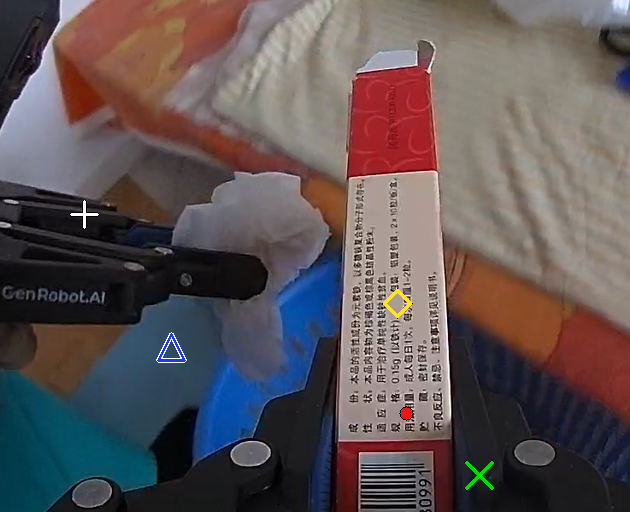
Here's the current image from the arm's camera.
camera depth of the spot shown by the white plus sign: 8 inches
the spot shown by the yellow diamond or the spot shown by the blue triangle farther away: the spot shown by the blue triangle
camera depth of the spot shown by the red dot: 4 inches
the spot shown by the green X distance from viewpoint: 3 inches
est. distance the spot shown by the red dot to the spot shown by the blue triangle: 24 inches
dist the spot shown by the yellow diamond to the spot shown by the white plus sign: 6 inches
